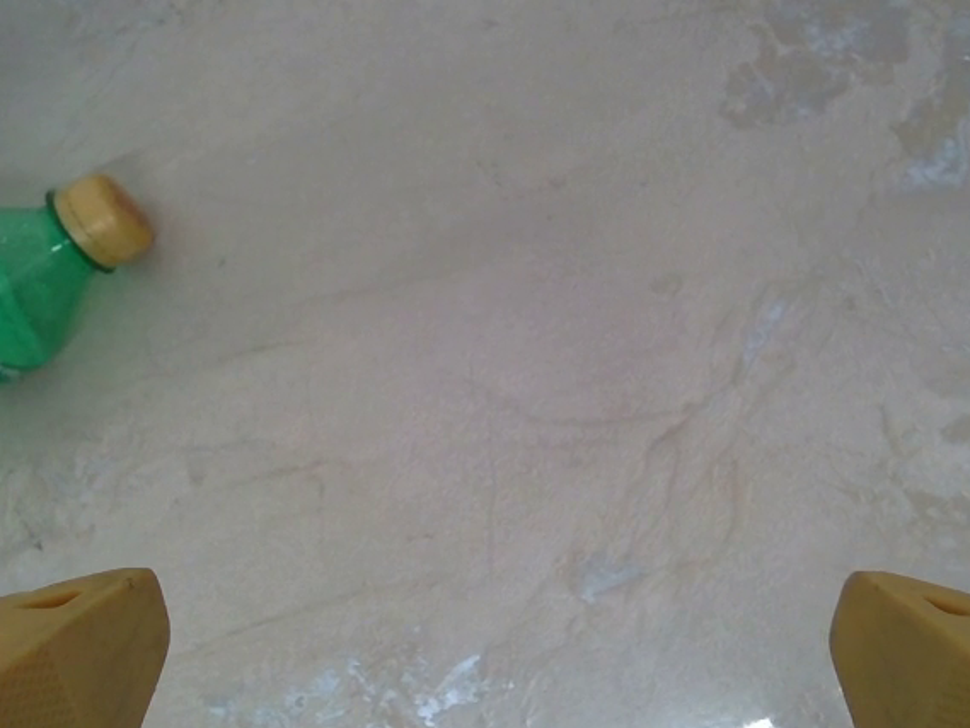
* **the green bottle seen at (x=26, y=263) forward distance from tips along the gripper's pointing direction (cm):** 14.3
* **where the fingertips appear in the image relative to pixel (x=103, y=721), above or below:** above
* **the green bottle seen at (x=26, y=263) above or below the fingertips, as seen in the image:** above
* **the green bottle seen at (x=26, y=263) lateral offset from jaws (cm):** left: 15.9
